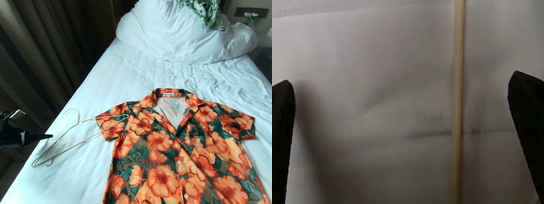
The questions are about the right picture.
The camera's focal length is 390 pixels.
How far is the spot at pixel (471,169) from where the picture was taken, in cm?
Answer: Depth: 15.8 centimetres.
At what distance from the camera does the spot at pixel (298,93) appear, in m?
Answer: I'd estimate 0.131 metres.
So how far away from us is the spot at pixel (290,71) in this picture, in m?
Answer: 0.130 metres, roughly.
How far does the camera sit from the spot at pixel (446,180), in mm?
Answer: Maybe 153 millimetres.
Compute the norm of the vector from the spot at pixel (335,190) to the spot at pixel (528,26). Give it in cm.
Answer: About 10.9 centimetres, straight-line.
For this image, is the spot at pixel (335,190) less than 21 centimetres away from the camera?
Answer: Yep
